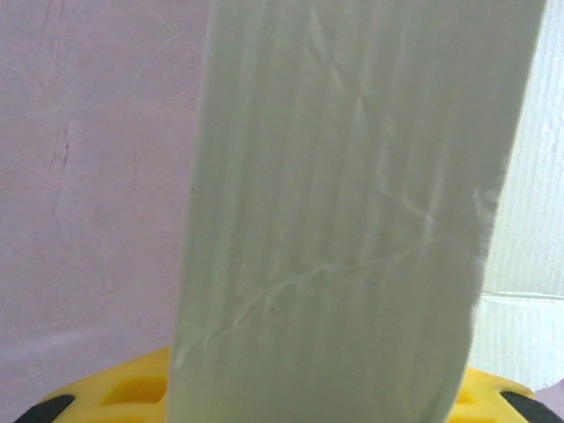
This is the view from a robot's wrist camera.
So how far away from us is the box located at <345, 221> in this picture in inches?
Roughly 2.0 inches

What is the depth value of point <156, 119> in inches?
Roughly 5.6 inches

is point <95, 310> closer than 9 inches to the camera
Yep

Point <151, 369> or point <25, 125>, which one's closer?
Point <151, 369>

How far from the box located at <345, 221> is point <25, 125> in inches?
Roughly 5.6 inches

